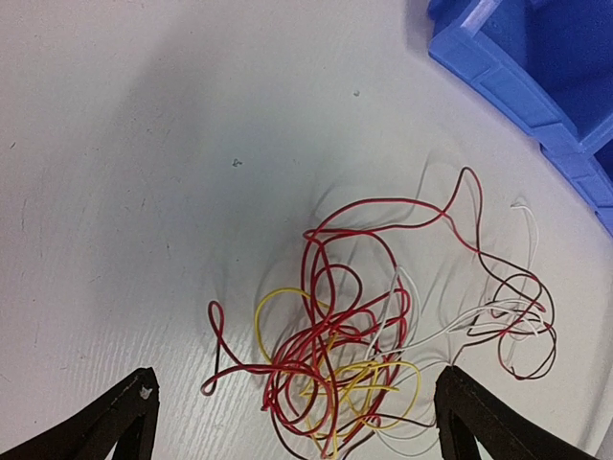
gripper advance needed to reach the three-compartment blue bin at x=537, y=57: 9.1 inches
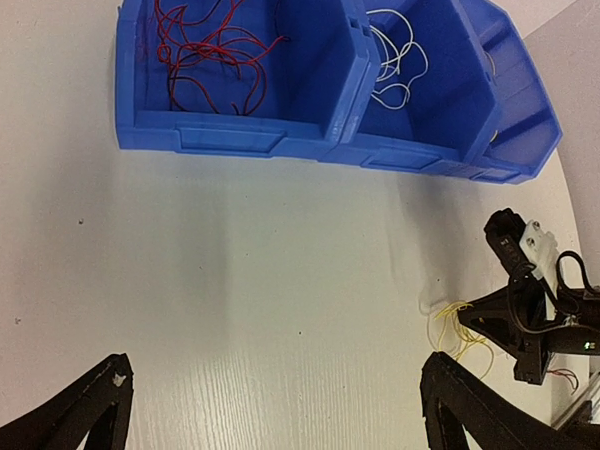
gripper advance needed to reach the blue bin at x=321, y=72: 7.6 inches
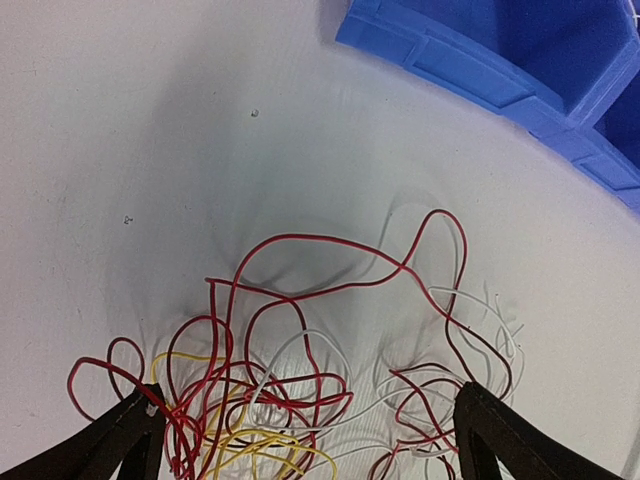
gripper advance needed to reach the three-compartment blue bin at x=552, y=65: 5.4 inches
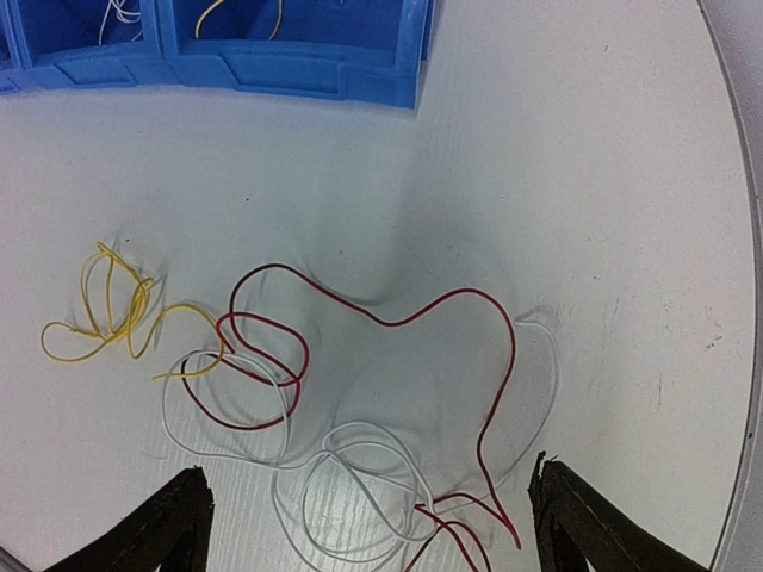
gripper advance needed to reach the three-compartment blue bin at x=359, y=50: 6.4 inches
